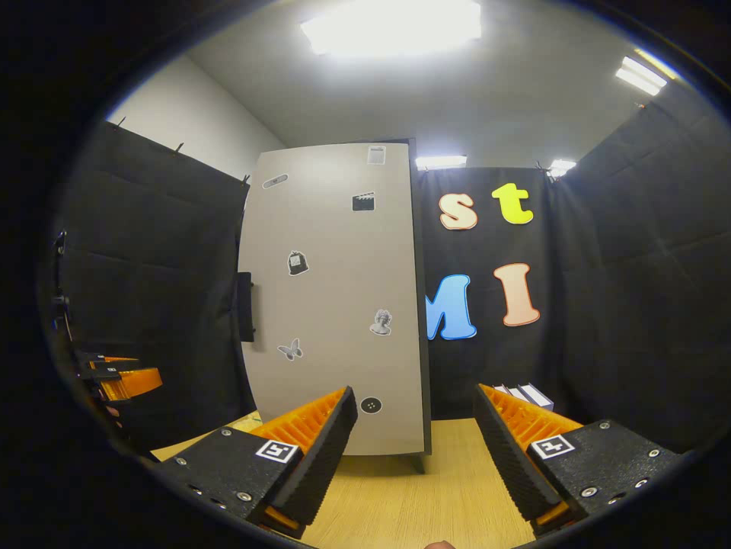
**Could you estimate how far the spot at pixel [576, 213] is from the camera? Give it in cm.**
Roughly 72.7cm

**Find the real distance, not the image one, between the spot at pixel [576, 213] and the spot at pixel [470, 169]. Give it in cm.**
Roughly 60.3cm

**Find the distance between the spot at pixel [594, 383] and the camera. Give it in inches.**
Roughly 19.6in

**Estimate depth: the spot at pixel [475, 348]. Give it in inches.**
Roughly 33.5in

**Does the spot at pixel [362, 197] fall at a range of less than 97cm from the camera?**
Yes

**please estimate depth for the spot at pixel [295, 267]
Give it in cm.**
Roughly 42.3cm

